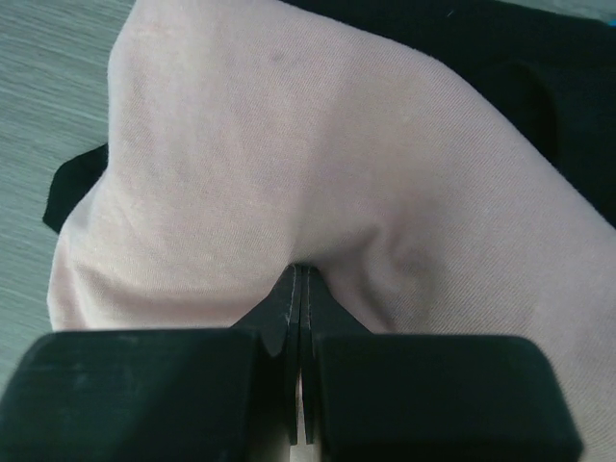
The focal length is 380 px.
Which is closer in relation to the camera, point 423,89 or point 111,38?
point 423,89

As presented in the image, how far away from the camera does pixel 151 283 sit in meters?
0.15

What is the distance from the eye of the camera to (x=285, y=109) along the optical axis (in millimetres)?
136

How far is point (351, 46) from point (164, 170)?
0.272 feet

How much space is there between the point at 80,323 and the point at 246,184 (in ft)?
0.30

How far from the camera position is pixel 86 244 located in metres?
0.15

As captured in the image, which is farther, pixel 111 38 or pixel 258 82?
pixel 111 38

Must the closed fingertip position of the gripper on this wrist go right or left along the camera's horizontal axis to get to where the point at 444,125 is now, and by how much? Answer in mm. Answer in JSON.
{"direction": "right", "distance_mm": 50}

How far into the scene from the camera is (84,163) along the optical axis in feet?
0.63

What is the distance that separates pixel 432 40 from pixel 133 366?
6.97 inches

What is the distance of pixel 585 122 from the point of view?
0.494 feet

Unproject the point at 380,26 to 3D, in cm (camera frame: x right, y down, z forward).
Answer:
(3.2, -9.0, 16.6)

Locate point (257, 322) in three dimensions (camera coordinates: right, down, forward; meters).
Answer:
(-0.012, 0.022, 0.089)

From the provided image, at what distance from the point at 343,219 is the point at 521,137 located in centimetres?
6.9

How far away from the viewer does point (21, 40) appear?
19.1 cm

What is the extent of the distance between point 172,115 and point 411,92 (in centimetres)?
8.8

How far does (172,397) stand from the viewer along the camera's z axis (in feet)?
0.10

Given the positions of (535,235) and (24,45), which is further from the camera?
(24,45)

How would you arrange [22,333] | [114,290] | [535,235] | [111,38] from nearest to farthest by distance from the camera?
[535,235], [114,290], [111,38], [22,333]

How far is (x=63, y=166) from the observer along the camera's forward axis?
0.19m

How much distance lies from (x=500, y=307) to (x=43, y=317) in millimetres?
255

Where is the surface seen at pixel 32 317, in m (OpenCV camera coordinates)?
(-0.174, 0.054, 0.234)

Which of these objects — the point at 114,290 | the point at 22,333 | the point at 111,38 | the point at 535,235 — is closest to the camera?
the point at 535,235

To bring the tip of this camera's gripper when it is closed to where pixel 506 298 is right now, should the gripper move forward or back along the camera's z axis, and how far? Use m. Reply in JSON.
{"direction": "back", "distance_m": 0.027}

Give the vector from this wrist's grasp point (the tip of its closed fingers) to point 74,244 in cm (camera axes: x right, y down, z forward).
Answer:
(-9.1, -1.2, 0.0)

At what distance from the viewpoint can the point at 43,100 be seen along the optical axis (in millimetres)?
197

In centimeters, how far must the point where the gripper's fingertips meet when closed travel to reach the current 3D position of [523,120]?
11.4
